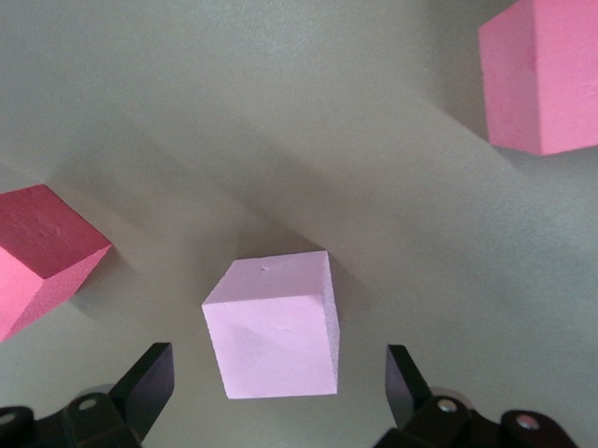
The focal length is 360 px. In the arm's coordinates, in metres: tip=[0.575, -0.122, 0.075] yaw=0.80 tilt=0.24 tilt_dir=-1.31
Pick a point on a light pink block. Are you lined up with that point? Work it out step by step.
Light pink block: pixel (271, 310)
Where the gripper would land: (286, 338)
Gap right in the picture ≈ -0.007 m
Gap up in the picture ≈ 0.016 m
Picture right, in the arm's axes = (cos(yaw), sin(yaw)) = (cos(0.80), sin(0.80)) = (0.697, 0.717)
Picture up, in the arm's axes = (-sin(yaw), cos(yaw)) = (-0.717, 0.697)
Move = gap right * picture right + gap up * picture up = -0.007 * (0.697, 0.717) + 0.016 * (-0.717, 0.697) = (-0.016, 0.006) m
Target = tip + move = (0.575, -0.122) + (-0.016, 0.006) = (0.559, -0.116) m
Length of the move = sqrt((-0.016)^2 + 0.006^2) = 0.017 m
Lined up (within 0.02 m)? 0.017 < 0.02, so yes
